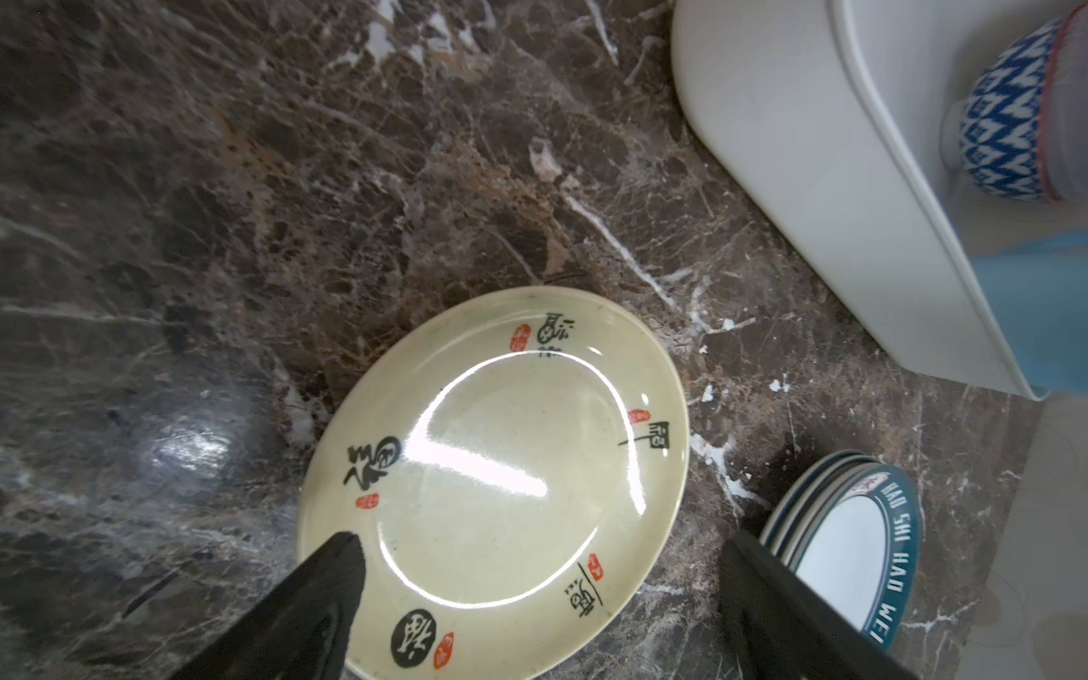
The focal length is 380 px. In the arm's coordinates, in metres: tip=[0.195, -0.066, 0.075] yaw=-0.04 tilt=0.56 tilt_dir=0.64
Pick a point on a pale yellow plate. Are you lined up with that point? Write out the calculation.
Pale yellow plate: at (494, 449)
Going straight down, the gripper lands at: (467, 465)
Offset right in the picture ≈ 0.011 m
Offset up in the picture ≈ 0.004 m
Picture right, in the arm's axes = (cos(yaw), sin(yaw)) = (cos(-0.04), sin(-0.04)) = (0.999, -0.040)
Picture up, in the arm's axes = (-sin(yaw), cos(yaw)) = (0.040, 0.999)
Move = offset right × picture right + offset up × picture up = 0.011 × (0.999, -0.040) + 0.004 × (0.040, 0.999) = (0.011, 0.004) m
Goal = tip + move = (0.195, -0.066) + (0.011, 0.004) = (0.206, -0.062) m
Length of the move = √(0.011² + 0.004²) = 0.012 m
Lined up (within 0.02 m)? 0.012 < 0.02, so yes
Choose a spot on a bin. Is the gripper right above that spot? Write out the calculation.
Bin: at (794, 177)
Going straight down, the gripper lands at: (467, 465)
Offset right in the picture ≈ 0.145 m
Offset up in the picture ≈ 0.109 m
Picture right, in the arm's axes = (cos(yaw), sin(yaw)) = (cos(-0.04), sin(-0.04)) = (0.999, -0.040)
Picture up, in the arm's axes = (-sin(yaw), cos(yaw)) = (0.040, 0.999)
Move = offset right × picture right + offset up × picture up = 0.145 × (0.999, -0.040) + 0.109 × (0.040, 0.999) = (0.149, 0.103) m
Goal = tip + move = (0.195, -0.066) + (0.149, 0.103) = (0.344, 0.037) m
Length of the move = √(0.149² + 0.103²) = 0.181 m
Lined up (within 0.02 m)? 0.181 ≥ 0.02, so no
